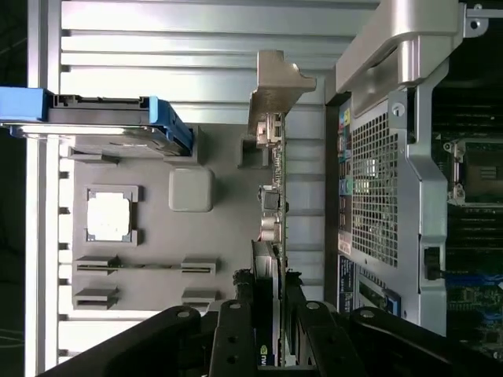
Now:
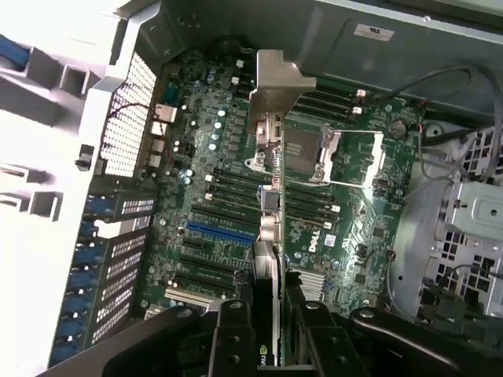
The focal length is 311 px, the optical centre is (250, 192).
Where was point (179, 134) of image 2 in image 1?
hidden
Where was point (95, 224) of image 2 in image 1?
hidden
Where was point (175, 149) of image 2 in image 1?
hidden
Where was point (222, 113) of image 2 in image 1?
hidden
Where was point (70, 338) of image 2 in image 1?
out of view
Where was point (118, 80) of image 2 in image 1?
[428, 160]
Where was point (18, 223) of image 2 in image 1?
hidden
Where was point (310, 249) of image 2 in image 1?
out of view
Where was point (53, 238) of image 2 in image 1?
hidden
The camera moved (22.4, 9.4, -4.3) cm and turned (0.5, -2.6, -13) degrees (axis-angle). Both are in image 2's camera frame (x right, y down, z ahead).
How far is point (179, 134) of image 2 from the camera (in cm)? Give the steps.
In image 1: hidden, so can't triangulate
Depth by eye ≈ 36.9 cm
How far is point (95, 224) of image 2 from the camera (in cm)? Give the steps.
In image 1: hidden, so can't triangulate
Depth by eye ≈ 26.3 cm
